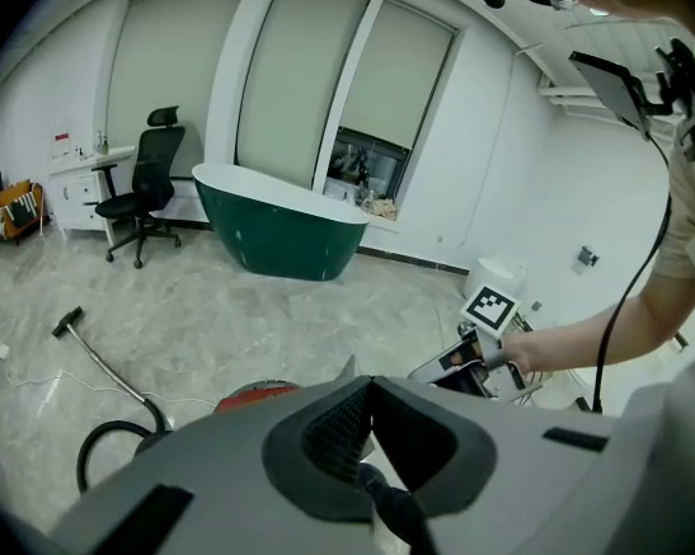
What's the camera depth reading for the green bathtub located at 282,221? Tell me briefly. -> Looks like 1.09 m.
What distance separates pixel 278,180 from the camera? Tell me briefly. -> The depth is 1.46 m.
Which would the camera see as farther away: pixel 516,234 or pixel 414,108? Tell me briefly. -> Pixel 516,234, I'd say.
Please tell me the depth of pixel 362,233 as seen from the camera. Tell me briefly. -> That's 1.36 m.
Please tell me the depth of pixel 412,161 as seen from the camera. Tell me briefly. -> Close to 1.64 m.
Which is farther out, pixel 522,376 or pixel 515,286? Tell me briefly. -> The more distant is pixel 515,286.
